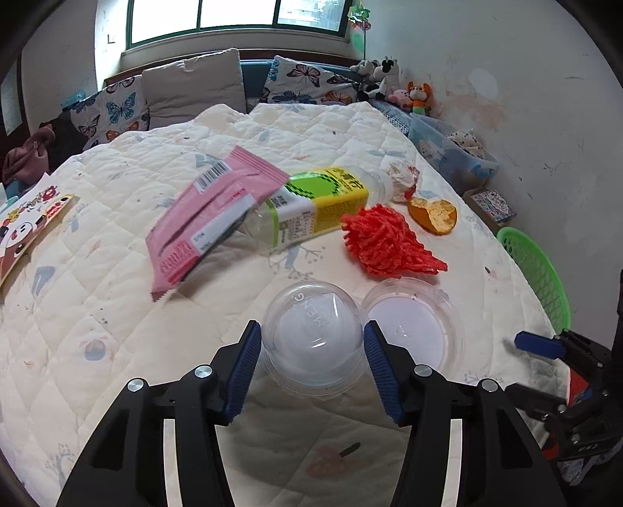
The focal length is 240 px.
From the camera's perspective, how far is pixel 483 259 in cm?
24.9

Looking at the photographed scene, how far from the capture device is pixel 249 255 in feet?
0.653

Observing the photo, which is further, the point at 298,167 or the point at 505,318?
the point at 298,167

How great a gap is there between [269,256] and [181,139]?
30.1 cm

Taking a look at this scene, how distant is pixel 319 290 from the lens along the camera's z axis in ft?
0.424

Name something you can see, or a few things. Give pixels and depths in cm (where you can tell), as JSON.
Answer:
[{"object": "yellow-green bottle", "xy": [319, 203], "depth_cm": 19.0}, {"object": "quilted bed", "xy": [116, 312], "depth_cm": 14.8}, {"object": "orange peel", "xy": [434, 215], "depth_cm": 26.0}, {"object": "crumpled wrapper", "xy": [405, 178], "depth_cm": 24.5}, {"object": "clear storage bin", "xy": [455, 155]}, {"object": "pink wrapper", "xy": [210, 218], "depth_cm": 15.3}]

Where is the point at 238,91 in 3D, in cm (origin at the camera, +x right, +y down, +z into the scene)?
(-41.6, -101.0, 107.6)

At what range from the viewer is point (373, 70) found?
1173 millimetres

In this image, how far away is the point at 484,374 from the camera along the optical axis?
15.7cm

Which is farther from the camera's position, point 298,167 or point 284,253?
point 298,167

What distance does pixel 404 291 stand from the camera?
0.201 metres

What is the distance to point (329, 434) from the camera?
0.412 feet

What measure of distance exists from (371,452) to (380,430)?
0.018m

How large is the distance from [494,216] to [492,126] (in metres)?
0.478

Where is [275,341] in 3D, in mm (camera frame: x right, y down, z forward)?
(-19, 40, 124)

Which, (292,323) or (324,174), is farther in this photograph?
(324,174)

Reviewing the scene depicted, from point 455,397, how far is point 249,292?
6.08 inches

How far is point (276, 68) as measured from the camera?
1066 millimetres
